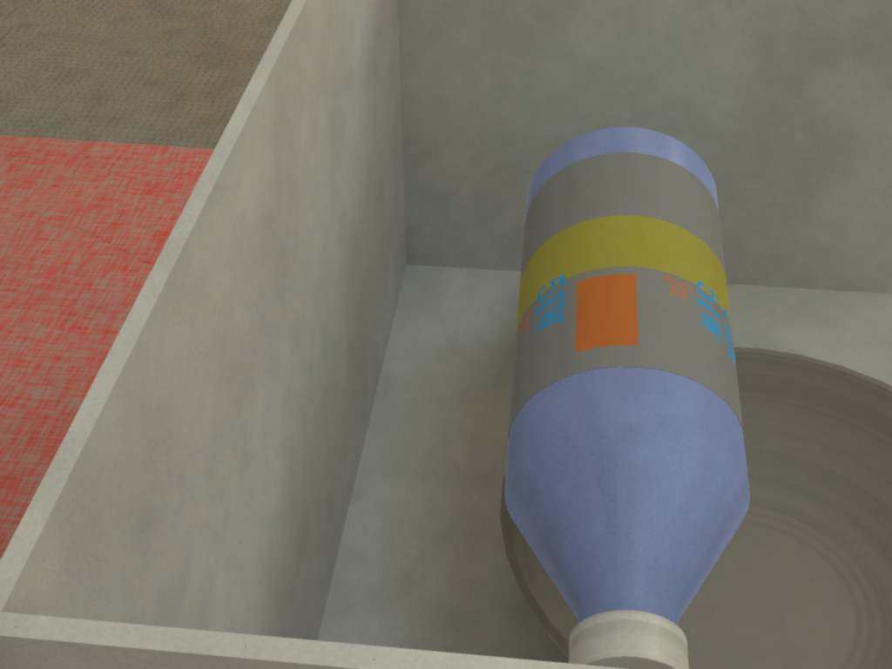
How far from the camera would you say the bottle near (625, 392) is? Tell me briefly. Roughly 319 mm from the viewpoint.
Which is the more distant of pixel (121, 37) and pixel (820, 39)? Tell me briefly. The farther one is pixel (121, 37).
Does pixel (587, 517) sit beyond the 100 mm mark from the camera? yes
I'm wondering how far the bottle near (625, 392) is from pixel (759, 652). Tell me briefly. It's about 155 mm.
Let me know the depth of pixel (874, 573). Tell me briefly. I'd say 445 mm.
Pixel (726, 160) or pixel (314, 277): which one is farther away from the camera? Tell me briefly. Pixel (726, 160) is further away.
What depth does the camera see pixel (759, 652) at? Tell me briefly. Around 421 mm.
